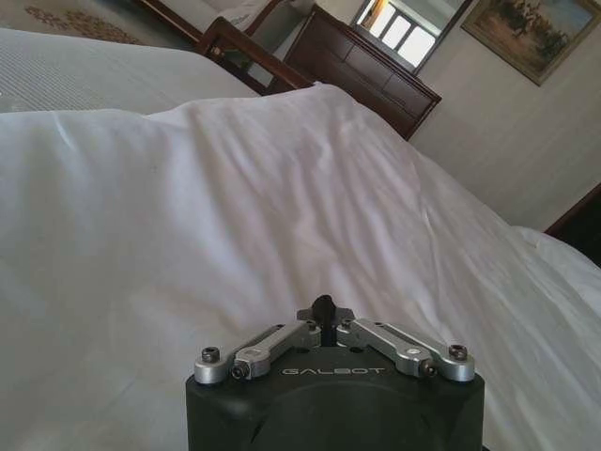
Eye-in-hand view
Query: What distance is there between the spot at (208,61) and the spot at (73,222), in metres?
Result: 1.359 metres.
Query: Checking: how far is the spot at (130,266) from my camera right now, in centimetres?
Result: 19.1 centimetres.
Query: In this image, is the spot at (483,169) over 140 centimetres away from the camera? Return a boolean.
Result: True
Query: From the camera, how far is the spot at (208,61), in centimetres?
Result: 136.8 centimetres.
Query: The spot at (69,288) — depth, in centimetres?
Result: 15.7 centimetres.
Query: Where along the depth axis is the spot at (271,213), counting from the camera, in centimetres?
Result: 32.9 centimetres.
